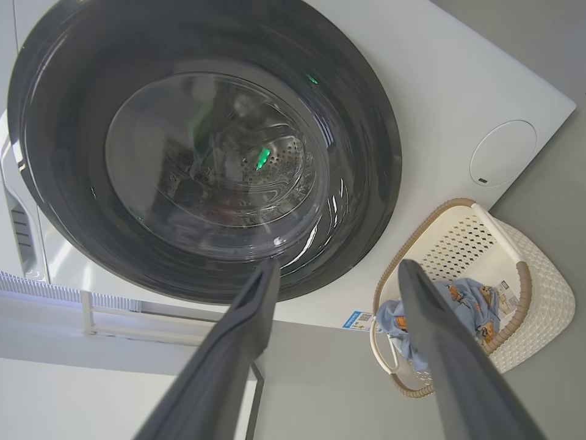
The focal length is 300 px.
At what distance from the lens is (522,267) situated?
0.284m

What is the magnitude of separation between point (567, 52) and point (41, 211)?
31.60 inches

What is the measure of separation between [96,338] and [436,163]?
6.301ft

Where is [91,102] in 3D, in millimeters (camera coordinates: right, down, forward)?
(-219, -129, 347)

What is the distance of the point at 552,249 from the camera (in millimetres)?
379

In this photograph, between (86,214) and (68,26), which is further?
(86,214)

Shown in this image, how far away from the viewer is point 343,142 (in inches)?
14.09

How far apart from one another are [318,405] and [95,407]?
1.153 m

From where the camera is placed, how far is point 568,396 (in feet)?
1.044

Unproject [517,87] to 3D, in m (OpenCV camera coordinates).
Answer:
(0.290, -0.172, 0.351)

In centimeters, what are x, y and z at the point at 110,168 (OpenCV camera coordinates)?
(-23.7, -6.8, 41.6)

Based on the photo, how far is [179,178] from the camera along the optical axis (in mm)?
460

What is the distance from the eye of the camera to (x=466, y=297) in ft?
1.508

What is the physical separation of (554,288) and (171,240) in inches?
20.93

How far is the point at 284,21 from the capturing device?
27.1 cm

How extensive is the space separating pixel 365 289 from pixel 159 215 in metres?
0.383

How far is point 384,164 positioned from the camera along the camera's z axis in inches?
14.54

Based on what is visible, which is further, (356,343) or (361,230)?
(356,343)

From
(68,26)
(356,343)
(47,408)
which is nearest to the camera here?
(68,26)

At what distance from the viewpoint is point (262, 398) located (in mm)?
1548

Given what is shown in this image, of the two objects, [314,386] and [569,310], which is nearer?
[569,310]

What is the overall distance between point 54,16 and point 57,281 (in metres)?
0.411

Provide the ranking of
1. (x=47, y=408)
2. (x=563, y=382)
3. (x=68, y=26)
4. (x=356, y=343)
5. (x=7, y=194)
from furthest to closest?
(x=47, y=408) → (x=356, y=343) → (x=7, y=194) → (x=563, y=382) → (x=68, y=26)
